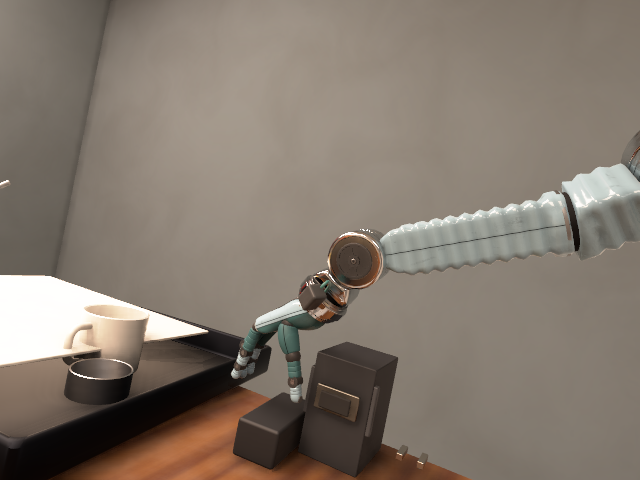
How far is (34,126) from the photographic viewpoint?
2.200 meters

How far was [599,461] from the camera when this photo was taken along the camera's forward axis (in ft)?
4.230

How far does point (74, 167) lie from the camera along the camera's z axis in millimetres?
2426

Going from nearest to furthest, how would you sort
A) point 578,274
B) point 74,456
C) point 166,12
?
point 74,456, point 578,274, point 166,12

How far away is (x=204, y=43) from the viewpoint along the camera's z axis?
2.109 m

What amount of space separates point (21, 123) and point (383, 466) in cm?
240.7

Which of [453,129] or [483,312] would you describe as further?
[453,129]

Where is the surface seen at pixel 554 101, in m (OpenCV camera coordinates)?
(0.781, -0.461, 1.426)

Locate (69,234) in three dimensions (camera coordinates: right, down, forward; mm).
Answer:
(-1414, -31, 2416)

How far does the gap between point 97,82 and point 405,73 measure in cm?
178.7

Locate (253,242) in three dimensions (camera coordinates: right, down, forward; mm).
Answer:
(-293, 11, 1885)

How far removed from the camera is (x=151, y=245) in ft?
7.029

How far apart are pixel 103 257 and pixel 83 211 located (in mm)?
316

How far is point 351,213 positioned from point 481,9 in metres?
0.877

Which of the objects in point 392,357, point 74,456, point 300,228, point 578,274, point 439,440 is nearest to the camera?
point 74,456

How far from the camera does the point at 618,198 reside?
14.95 inches

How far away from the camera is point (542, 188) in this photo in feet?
4.655

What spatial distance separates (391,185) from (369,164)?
0.417ft

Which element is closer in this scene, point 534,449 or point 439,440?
point 534,449

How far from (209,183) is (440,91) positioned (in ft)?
3.600

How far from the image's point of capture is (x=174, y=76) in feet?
7.140

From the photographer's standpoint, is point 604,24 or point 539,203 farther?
point 604,24

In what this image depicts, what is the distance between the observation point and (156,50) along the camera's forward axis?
224.8 cm
